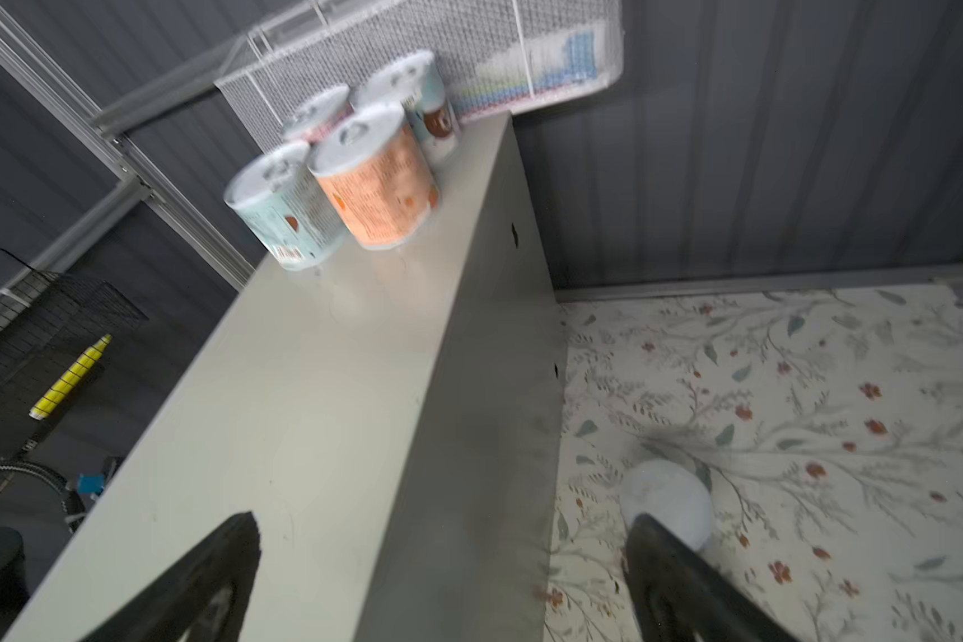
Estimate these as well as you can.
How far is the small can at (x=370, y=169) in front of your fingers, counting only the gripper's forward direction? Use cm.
roughly 19.1cm
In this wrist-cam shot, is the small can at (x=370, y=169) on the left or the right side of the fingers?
left
